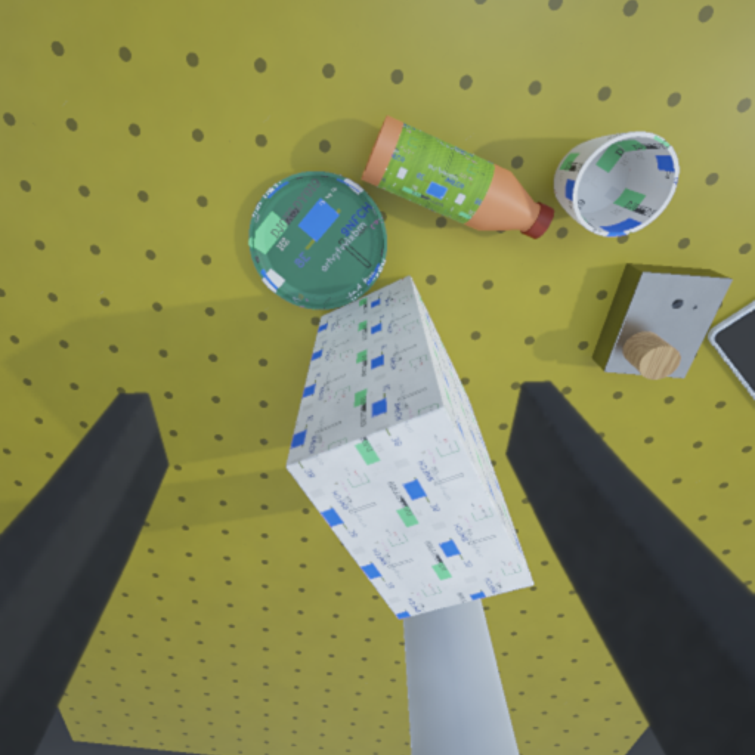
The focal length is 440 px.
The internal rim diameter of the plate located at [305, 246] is 13 cm.
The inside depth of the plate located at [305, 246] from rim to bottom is 1 cm.
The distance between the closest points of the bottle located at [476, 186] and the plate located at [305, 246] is 1 cm.
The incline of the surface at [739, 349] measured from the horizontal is 0 degrees.
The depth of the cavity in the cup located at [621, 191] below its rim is 6 cm.
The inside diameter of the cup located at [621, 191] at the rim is 7 cm.
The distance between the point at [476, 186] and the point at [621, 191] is 15 cm.
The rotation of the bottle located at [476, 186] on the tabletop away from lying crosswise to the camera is 24 degrees.
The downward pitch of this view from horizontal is 59 degrees.
